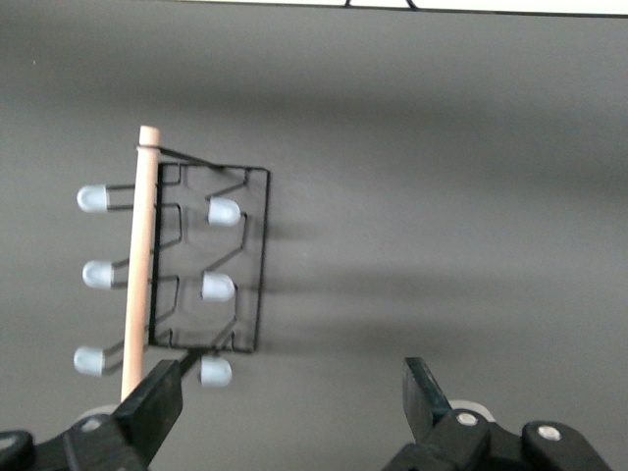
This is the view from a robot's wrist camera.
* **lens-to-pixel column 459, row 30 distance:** 443 millimetres
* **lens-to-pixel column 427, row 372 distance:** 136 millimetres
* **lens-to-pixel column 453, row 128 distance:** 450 millimetres
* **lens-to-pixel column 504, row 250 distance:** 458 millimetres
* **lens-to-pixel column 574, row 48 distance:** 441 millimetres
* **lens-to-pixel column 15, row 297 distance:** 480 millimetres
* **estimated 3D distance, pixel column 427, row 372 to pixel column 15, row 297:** 547 millimetres
